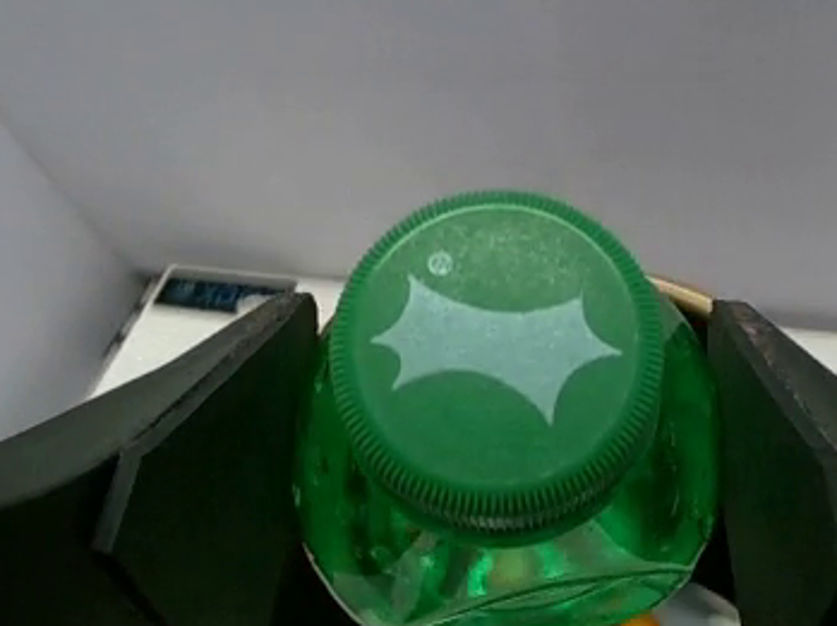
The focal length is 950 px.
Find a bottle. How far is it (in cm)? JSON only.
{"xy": [507, 488], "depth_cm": 11.0}
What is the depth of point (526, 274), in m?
0.12
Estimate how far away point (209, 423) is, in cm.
10.1
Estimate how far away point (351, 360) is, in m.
0.12
